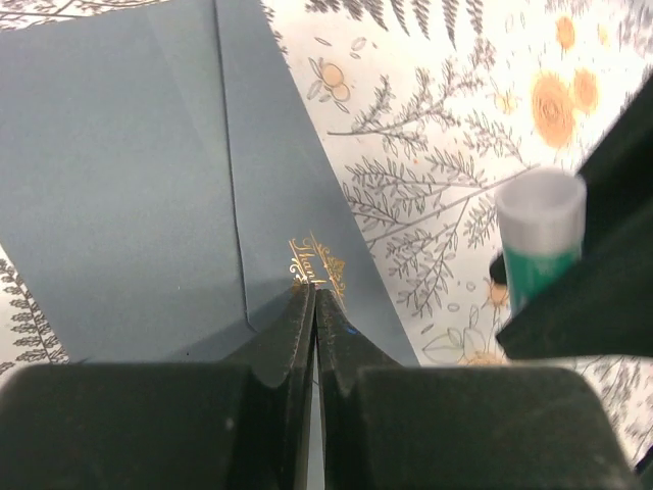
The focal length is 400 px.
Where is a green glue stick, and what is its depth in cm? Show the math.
Position in the image: (541, 204)
Edges: (536, 169), (553, 281)
Size in the image = √((553 - 536)² + (281 - 169)²) = 113 px
Physical size ≈ 2.9 cm
Depth = focal length · physical size / size in the image = 400 · 2.9 / 113 = 10.3 cm
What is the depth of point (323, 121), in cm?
16.2
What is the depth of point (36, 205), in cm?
11.5
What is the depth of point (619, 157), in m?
0.095
